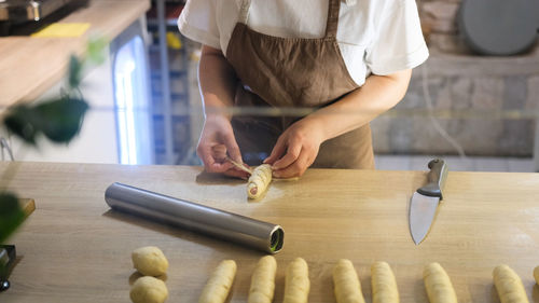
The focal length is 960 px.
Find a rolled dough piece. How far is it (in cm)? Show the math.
Position in the image: (150, 261)
Opposite edges: (132, 252), (166, 269)
Apparent size = √((166 − 132)² + (269 − 252)²) = 38 px
Physical size ≈ 6.9 cm
Distance = focal length × physical size ÷ apparent size = 960 × 6.9 ÷ 38 = 174.3 cm
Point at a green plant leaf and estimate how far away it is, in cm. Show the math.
Position in the image: (61, 119)
Opposite edges: (38, 127), (87, 108)
Apparent size = √((87 − 38)² + (127 − 108)²) = 53 px
Physical size ≈ 6.5 cm
Distance = focal length × physical size ÷ apparent size = 960 × 6.5 ÷ 53 = 117.7 cm
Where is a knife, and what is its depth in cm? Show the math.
Position in the image: (427, 201)
Opposite edges: (414, 242), (440, 159)
Apparent size = √((440 − 414)² + (242 − 159)²) = 87 px
Physical size ≈ 18.1 cm
Distance = focal length × physical size ÷ apparent size = 960 × 18.1 ÷ 87 = 199.7 cm
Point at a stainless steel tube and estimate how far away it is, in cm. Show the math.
Position in the image: (195, 217)
Opposite edges: (105, 193), (281, 240)
Apparent size = √((281 − 105)² + (240 − 193)²) = 182 px
Physical size ≈ 35.8 cm
Distance = focal length × physical size ÷ apparent size = 960 × 35.8 ÷ 182 = 188.8 cm
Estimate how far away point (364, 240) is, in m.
1.871
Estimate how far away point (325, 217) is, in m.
1.952
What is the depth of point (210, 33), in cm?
244.7
